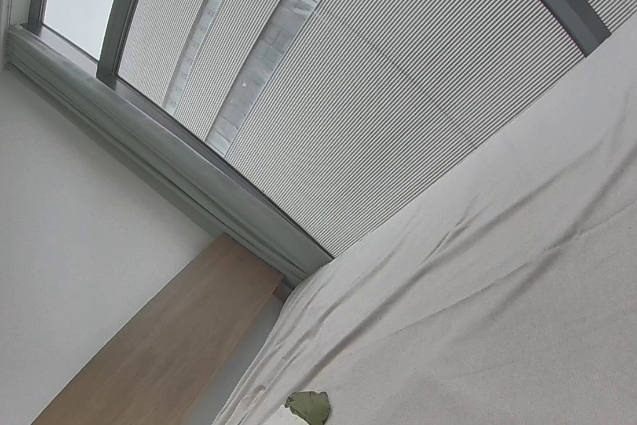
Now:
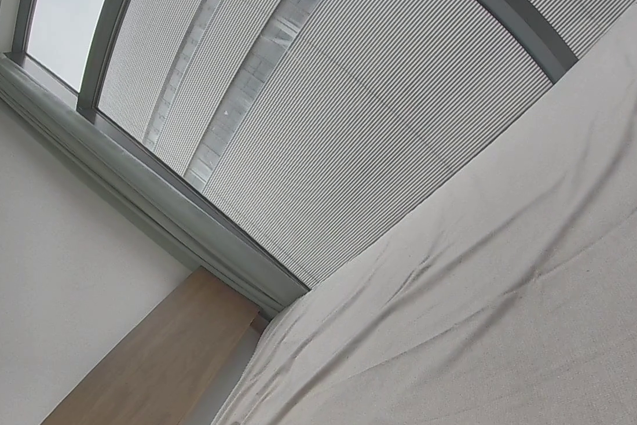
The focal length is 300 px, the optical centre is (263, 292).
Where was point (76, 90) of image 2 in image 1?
[95, 58]
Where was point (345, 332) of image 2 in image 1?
[376, 294]
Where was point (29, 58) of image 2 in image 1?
[46, 28]
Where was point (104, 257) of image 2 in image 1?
[127, 223]
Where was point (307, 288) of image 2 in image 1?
[331, 256]
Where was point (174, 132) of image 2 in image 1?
[192, 103]
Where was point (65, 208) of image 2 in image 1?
[86, 175]
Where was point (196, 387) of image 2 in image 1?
[219, 352]
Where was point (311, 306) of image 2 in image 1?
[337, 272]
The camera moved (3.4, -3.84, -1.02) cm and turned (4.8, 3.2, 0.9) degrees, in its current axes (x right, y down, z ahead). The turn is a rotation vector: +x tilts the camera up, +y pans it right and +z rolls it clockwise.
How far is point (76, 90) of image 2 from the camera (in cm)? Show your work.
In image 1: (95, 58)
Lens distortion: too large to triangulate
Estimated depth ≈ 140.1 cm
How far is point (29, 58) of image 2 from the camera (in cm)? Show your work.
In image 1: (46, 28)
Lens distortion: too large to triangulate
Estimated depth ≈ 134.5 cm
